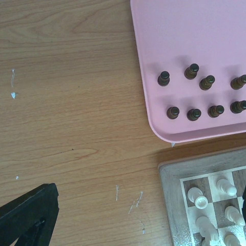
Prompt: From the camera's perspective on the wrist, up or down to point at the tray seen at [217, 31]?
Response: Up.

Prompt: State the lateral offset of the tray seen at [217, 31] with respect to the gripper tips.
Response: Right: 0.092 metres.

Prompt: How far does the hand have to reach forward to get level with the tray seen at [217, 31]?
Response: 0.229 metres.

